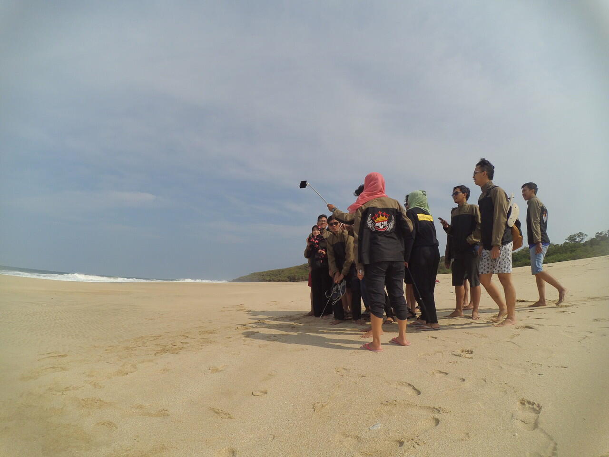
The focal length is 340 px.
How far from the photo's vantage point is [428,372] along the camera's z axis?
3.00m

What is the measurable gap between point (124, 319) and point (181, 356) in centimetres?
338

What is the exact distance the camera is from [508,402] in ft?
7.84

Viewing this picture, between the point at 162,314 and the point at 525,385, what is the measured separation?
670 cm

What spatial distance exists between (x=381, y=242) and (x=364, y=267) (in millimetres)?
383

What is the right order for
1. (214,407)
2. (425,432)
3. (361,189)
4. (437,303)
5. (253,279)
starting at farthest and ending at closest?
(253,279) > (437,303) > (361,189) > (214,407) > (425,432)

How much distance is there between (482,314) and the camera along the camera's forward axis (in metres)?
5.80

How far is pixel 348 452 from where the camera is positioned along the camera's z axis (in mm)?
2002

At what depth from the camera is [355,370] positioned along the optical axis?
3145 millimetres

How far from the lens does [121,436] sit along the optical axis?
88.8 inches

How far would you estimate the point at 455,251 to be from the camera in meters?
5.59

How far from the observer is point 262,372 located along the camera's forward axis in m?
3.24

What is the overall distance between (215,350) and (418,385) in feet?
7.53

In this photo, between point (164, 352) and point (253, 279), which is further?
point (253, 279)

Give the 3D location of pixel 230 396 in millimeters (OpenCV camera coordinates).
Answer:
(-601, 1358, 2773)

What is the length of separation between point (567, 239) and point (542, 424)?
19.3 meters

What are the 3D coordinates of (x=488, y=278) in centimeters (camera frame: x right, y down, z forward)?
(256, 70, 478)

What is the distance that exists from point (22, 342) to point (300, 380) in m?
3.86

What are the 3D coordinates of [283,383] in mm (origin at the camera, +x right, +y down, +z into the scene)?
(-183, 1340, 2963)

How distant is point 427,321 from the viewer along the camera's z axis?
4832 mm

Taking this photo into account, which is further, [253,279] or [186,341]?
[253,279]

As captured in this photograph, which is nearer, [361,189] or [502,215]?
[502,215]

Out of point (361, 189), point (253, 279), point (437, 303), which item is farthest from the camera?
point (253, 279)
